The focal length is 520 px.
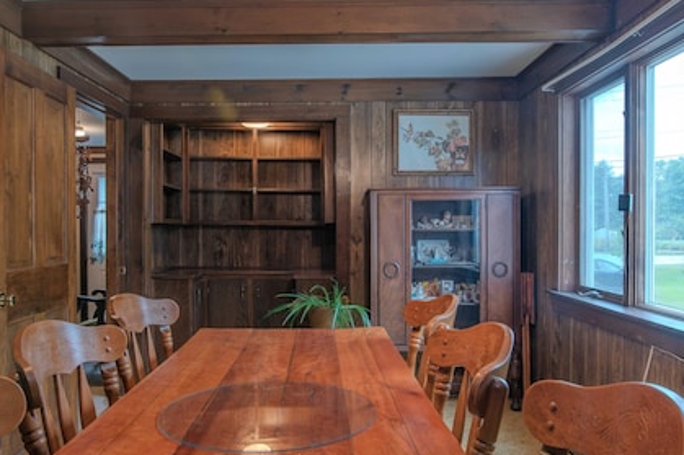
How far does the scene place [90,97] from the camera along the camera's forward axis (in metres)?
3.46

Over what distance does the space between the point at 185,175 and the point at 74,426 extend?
3217mm

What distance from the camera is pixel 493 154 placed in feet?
13.2

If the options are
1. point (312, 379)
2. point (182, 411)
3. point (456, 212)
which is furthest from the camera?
point (456, 212)

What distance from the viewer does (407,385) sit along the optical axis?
144 centimetres

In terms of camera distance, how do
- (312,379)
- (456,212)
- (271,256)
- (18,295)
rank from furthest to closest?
(271,256), (456,212), (18,295), (312,379)

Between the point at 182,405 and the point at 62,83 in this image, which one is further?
the point at 62,83

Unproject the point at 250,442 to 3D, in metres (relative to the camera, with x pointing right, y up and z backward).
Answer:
(-0.19, -0.44, -1.04)

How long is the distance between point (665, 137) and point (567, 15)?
2.55 ft

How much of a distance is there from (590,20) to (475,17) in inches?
22.4

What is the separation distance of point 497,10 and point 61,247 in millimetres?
2610

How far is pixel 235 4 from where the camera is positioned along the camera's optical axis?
8.84 feet

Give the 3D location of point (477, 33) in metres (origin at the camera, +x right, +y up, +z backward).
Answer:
(0.69, 0.99, -2.72)

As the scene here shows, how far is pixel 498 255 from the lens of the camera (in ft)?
11.9

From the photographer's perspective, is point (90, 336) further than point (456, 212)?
No

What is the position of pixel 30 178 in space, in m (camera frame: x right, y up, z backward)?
(-1.53, 0.24, -2.56)

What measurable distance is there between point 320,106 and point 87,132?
10.8ft

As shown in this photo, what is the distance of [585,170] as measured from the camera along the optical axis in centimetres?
325

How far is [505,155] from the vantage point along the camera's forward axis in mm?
4014

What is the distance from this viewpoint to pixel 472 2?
269 centimetres

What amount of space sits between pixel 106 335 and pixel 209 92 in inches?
113

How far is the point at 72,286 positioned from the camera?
2.89m

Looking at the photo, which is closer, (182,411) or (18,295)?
(182,411)
